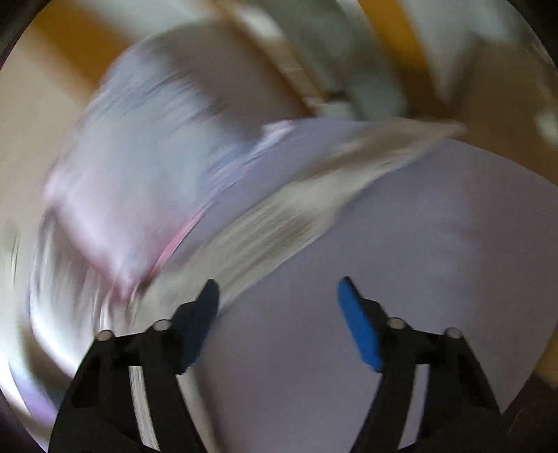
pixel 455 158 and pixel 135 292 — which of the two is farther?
pixel 135 292

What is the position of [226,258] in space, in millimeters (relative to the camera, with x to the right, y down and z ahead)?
(-70, 40, 269)

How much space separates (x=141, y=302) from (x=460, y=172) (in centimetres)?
54.6

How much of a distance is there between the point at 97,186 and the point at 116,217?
7.2 centimetres

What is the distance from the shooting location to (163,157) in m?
0.307

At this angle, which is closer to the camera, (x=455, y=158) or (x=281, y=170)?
(x=455, y=158)

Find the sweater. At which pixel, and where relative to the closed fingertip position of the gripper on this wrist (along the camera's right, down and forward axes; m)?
(279,223), offset (-0.003, -0.041, 0.111)

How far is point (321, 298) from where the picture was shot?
0.161 m

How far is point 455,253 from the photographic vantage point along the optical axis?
0.111 m

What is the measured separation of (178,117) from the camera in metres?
0.289

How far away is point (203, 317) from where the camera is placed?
0.084m

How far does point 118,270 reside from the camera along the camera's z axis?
372 mm

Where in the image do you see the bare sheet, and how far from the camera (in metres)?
(419, 261), 0.126 metres

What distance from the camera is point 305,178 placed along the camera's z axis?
0.854 ft

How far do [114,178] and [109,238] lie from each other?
12.5 centimetres

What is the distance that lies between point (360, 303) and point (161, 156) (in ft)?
1.161

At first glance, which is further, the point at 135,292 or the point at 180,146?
the point at 135,292

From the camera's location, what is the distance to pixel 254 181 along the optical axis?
336 mm

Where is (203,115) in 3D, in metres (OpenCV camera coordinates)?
(-0.128, -0.184, 0.307)
